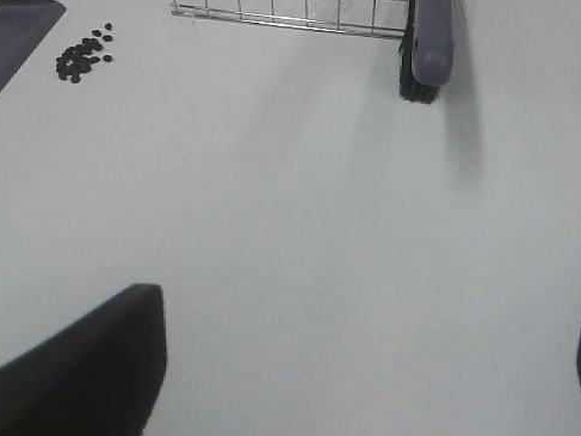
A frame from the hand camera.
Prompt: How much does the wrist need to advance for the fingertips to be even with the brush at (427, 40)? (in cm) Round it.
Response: Roughly 30 centimeters.

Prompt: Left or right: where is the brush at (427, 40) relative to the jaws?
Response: That's right.

